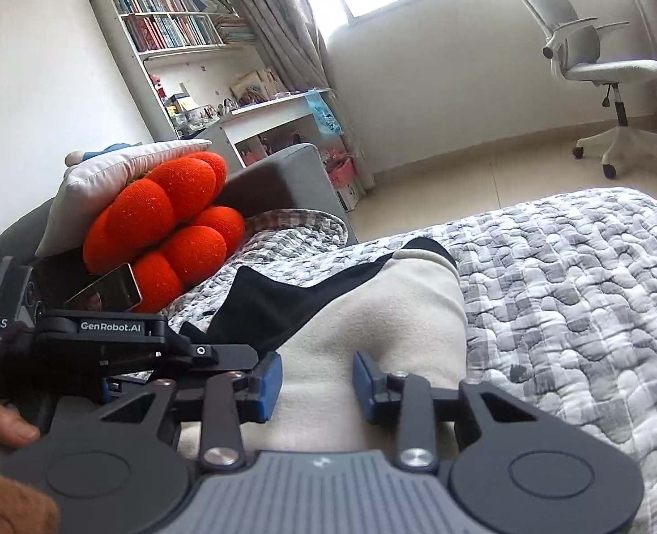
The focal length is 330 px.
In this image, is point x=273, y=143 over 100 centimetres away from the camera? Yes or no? Yes
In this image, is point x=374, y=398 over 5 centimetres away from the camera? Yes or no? Yes
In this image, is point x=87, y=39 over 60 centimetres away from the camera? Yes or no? Yes
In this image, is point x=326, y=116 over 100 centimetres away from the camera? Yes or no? Yes
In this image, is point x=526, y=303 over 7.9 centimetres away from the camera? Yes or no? Yes
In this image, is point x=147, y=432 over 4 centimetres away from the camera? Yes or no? Yes
